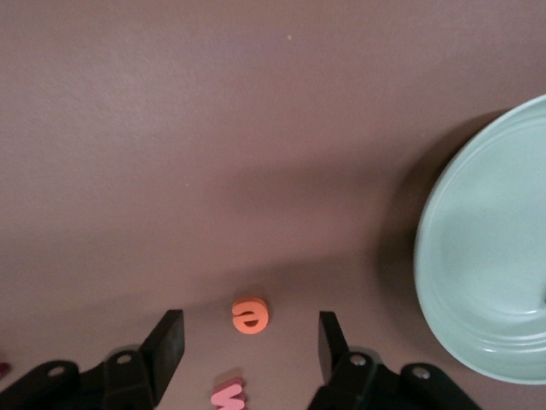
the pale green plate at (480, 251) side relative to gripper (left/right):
Right
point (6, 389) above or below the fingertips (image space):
Below
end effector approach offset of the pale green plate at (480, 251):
66 mm
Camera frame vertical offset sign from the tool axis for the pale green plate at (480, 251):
Up
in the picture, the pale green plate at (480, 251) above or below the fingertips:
Above
